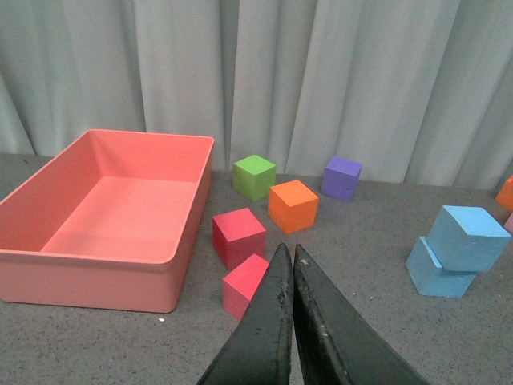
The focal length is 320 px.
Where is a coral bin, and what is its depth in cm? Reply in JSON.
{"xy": [98, 230], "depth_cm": 52.3}
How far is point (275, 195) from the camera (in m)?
0.54
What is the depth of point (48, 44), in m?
0.62
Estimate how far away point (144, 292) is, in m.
0.37
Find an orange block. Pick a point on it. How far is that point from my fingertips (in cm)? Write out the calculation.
Where the fingertips would meet: pixel (288, 255), depth ≈ 10.2 cm
Orange block: pixel (292, 202), depth ≈ 52.0 cm
Ahead = object depth − fingertip depth = 52.0 − 10.2 = 41.8 cm
Right of the fingertips ≈ 5.0 cm
Down from the fingertips ≈ -1.0 cm
Straight-line distance = √(ahead² + right² + down²) = √(41.8² + 5.0² + (-1.0)²) = 42.1 cm
